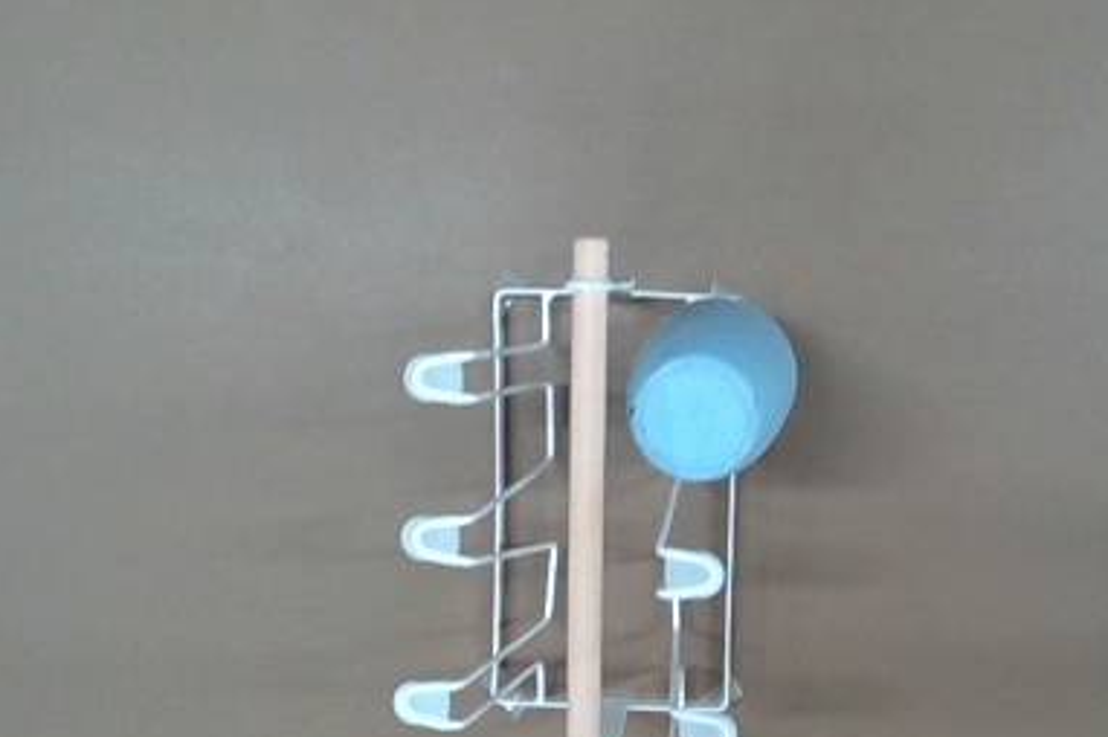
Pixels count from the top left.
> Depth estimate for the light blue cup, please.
approximately 45.0 cm
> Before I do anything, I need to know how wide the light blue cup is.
approximately 7.0 cm
